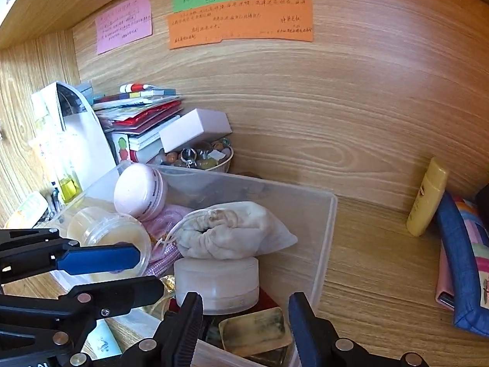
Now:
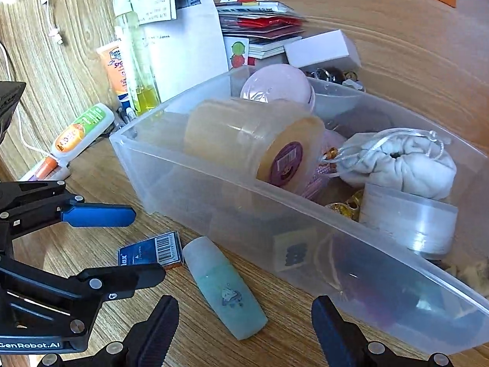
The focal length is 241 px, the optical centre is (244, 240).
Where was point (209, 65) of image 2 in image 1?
[105, 159]
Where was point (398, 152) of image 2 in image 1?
[205, 227]
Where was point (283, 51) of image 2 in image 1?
[158, 137]
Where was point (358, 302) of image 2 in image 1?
hidden
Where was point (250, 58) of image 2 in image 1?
[131, 151]
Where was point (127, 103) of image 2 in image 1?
[57, 190]
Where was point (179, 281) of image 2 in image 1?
hidden
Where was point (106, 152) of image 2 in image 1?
hidden
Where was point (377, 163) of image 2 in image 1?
[189, 240]
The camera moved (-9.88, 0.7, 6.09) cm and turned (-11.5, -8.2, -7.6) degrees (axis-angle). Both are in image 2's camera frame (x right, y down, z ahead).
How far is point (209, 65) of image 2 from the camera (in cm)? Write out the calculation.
Same point in image 1: (105, 159)
Lens distortion: too large to triangulate
Depth by eye ≈ 21.8 cm
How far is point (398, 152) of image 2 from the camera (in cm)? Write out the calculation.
Same point in image 1: (205, 227)
Lens distortion: too large to triangulate
Depth by eye ≈ 12.5 cm
